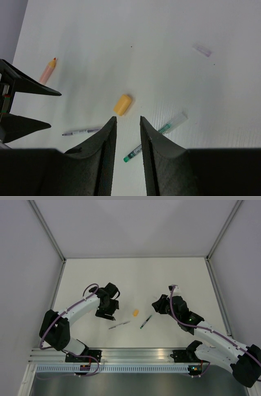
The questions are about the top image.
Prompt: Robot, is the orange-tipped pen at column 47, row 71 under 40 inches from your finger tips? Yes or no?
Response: Yes

